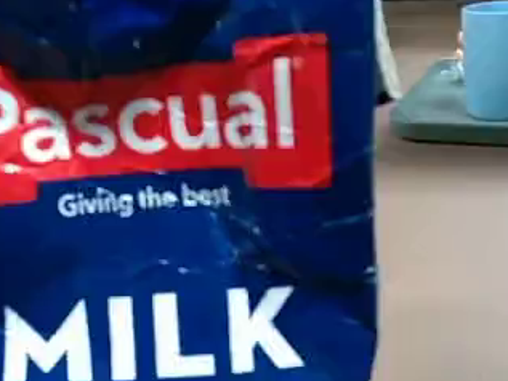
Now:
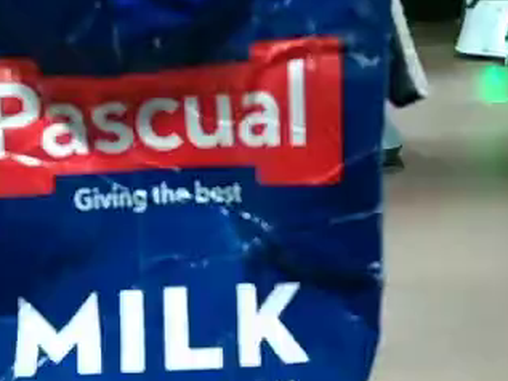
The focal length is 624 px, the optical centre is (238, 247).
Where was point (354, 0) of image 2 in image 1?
moved
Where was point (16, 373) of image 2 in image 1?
moved
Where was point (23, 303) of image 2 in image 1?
moved
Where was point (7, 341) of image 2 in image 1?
moved
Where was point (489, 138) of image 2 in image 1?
out of view
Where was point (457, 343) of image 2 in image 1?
out of view
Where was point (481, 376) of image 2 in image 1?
out of view
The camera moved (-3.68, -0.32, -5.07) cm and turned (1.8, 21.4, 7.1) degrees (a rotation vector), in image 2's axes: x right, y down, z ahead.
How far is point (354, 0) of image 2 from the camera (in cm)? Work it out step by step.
Same point in image 1: it moved, so can't triangulate
Estimated depth ≈ 7.7 cm
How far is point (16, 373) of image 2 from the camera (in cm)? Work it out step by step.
Same point in image 1: it moved, so can't triangulate
Estimated depth ≈ 8.6 cm
